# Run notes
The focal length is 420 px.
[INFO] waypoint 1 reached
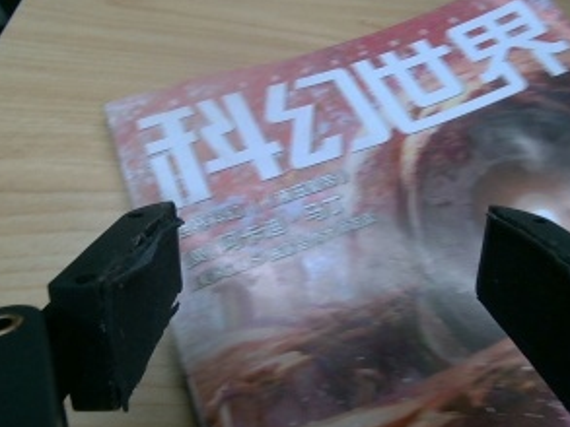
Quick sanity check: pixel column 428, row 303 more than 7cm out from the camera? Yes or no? Yes
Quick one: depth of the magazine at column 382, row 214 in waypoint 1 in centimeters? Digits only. 14.6
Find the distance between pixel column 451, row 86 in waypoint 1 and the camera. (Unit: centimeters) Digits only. 18.0
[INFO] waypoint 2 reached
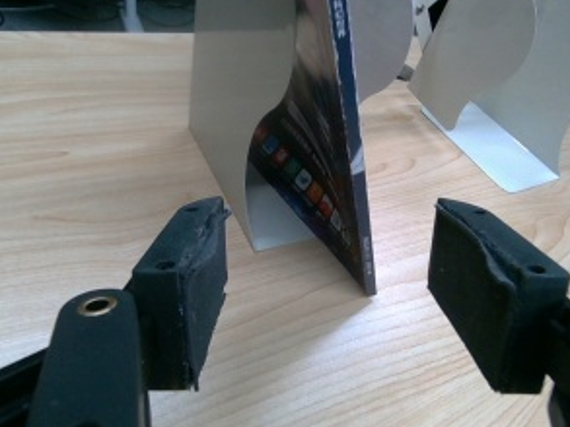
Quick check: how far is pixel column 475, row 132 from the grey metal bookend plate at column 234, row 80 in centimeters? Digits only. 31.1
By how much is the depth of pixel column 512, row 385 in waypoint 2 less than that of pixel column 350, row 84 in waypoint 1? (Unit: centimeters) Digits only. 10.1
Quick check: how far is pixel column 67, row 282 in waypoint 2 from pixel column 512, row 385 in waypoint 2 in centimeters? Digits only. 22.9
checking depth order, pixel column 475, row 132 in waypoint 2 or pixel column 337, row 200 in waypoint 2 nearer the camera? pixel column 337, row 200 in waypoint 2
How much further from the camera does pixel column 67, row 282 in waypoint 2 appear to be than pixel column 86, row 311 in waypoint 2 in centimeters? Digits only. 17.1
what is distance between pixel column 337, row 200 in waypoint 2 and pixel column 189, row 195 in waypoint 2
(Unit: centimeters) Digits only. 10.6
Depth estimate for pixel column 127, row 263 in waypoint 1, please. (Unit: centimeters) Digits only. 7.3
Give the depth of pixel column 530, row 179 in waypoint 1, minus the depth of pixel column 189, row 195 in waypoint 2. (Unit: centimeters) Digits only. -14.2
